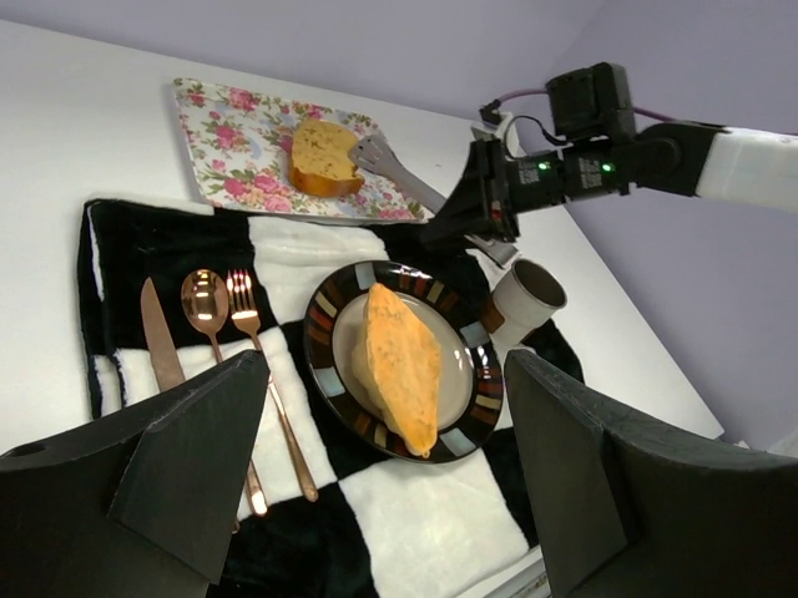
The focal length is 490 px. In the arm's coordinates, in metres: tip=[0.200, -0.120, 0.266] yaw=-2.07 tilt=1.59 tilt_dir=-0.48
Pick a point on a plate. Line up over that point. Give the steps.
Plate: pixel (471, 385)
Where the gripper would land: (214, 550)
Error right in the image ≈ 0.218 m
Error up in the image ≈ 0.184 m
Image right, in the arm's axes = (cos(yaw), sin(yaw)) = (cos(-2.07), sin(-2.07)) = (-0.479, -0.878)
Image up, in the arm's axes = (-sin(yaw), cos(yaw)) = (0.878, -0.479)
Move = error right × image right + error up × image up = 0.218 × (-0.479, -0.878) + 0.184 × (0.878, -0.479) = (0.057, -0.280) m
Goal = tip + move = (0.200, -0.120) + (0.057, -0.280) = (0.257, -0.400) m
Length of the move = √(0.057² + (-0.280)²) = 0.286 m
Lined up to begin with (within 0.02 m)? 0.286 ≥ 0.02, so no
